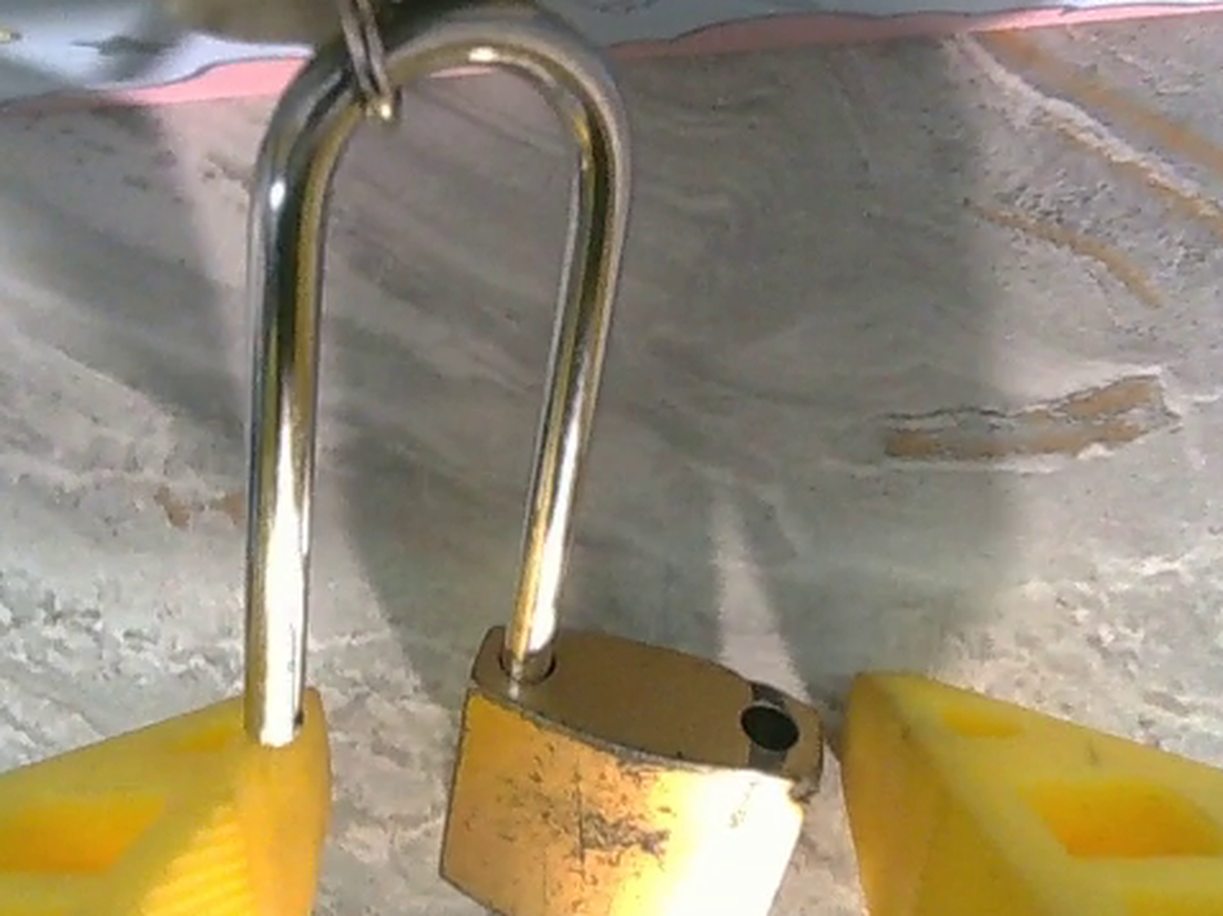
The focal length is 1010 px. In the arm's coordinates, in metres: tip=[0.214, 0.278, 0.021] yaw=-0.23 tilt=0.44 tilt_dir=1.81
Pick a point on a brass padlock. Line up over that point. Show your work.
Brass padlock: pixel (626, 788)
Going straight down, the gripper lands at: (589, 731)
Offset right in the image ≈ 0.005 m
Offset up in the image ≈ -0.001 m
Image right, in the arm's axes = (cos(yaw), sin(yaw)) = (cos(-0.23), sin(-0.23)) = (0.974, -0.228)
Image up, in the arm's axes = (-sin(yaw), cos(yaw)) = (0.228, 0.974)
Move = offset right × image right + offset up × image up = 0.005 × (0.974, -0.228) + (-0.001) × (0.228, 0.974) = (0.005, -0.002) m
New position = tip + move = (0.214, 0.278) + (0.005, -0.002) = (0.219, 0.276) m
Distance to move = √(0.005² + (-0.002)²) = 0.005 m
Lined up before moving (within 0.02 m)? 0.005 < 0.02, so yes
